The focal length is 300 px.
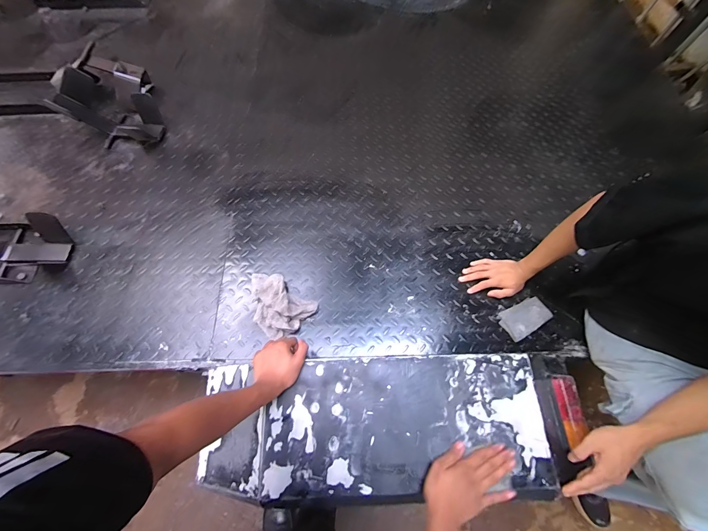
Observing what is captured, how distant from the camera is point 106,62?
1.109 metres

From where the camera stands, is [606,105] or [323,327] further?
[606,105]

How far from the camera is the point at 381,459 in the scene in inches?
21.53

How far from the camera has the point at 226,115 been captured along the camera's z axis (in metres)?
1.025

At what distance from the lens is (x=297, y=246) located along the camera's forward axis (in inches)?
33.19

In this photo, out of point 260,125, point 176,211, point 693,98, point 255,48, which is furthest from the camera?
point 693,98

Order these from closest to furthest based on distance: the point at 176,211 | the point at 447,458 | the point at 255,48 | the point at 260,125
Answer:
the point at 447,458
the point at 176,211
the point at 260,125
the point at 255,48

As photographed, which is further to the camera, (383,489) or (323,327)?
(323,327)

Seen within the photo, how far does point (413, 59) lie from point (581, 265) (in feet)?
3.149

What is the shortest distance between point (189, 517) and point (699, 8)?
313.6 cm

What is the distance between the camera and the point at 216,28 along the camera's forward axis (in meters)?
1.235

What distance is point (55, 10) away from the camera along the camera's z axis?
126.6 centimetres

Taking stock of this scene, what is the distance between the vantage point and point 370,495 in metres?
0.532

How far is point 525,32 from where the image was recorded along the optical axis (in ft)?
4.055

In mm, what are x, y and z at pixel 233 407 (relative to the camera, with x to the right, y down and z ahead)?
(-175, 207, 434)

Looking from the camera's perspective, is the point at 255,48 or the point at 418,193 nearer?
the point at 418,193

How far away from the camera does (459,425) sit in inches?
22.43

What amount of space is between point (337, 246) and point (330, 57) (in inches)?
31.99

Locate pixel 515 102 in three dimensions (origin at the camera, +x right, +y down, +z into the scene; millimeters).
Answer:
(584, -589, 1080)

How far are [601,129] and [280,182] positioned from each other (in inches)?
43.20

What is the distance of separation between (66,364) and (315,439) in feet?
2.089

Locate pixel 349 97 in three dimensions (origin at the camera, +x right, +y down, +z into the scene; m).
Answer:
(-0.016, -0.606, 1.075)

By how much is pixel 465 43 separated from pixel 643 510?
1.808 m
